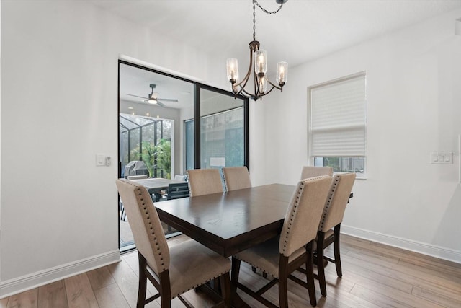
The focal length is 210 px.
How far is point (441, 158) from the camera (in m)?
2.31
